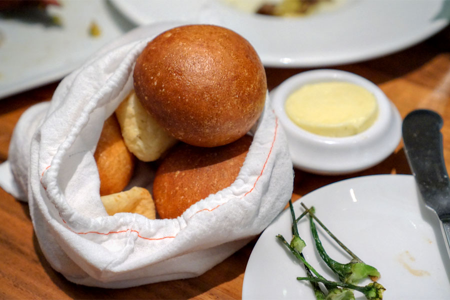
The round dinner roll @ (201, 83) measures seven centimetres across.
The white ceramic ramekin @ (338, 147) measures eight centimetres across.
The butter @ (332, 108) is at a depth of thirty-eight centimetres.
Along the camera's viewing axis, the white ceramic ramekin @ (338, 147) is thirty-six centimetres out.
